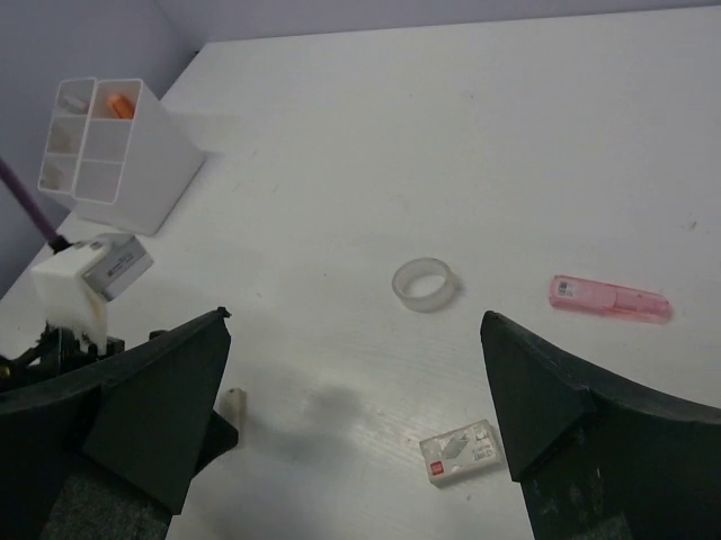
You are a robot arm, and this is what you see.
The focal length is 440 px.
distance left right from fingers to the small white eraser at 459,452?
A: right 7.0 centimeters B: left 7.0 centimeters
A: right 7.0 centimeters
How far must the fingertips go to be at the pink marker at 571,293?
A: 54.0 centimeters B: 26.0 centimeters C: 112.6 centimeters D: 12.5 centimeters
B: 26.0 centimeters
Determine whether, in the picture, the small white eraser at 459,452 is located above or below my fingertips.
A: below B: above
A: below
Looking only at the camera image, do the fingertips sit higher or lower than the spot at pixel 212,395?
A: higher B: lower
A: higher
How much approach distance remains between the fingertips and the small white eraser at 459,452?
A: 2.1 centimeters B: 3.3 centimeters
A: 2.1 centimeters
